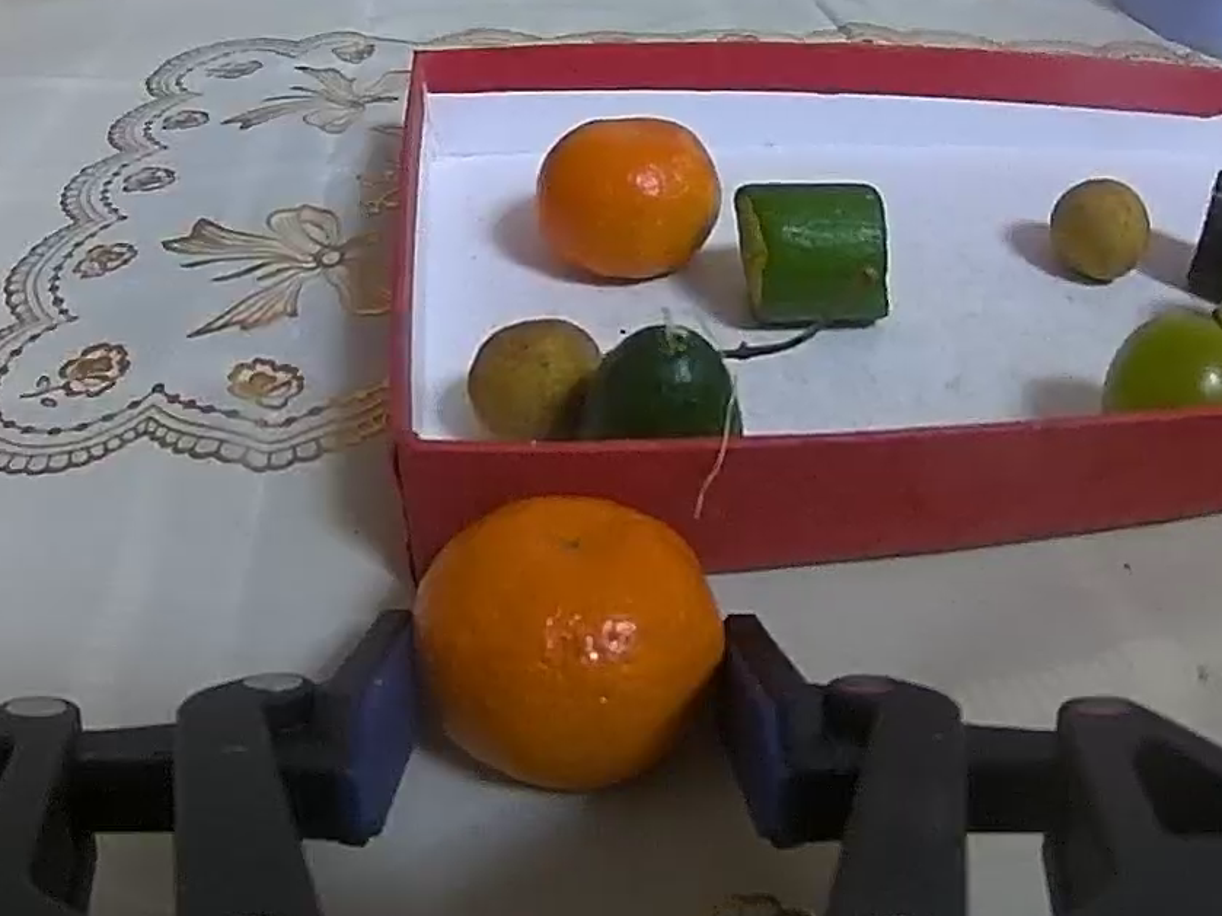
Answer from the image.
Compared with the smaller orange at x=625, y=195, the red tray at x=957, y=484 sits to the right in the photo.
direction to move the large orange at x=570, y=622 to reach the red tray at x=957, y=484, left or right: right
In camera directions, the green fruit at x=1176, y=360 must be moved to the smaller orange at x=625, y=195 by 108 mm to the left, 39 mm up and 56 mm forward.
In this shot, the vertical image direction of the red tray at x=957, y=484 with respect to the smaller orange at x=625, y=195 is down.
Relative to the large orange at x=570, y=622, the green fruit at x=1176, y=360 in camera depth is farther.
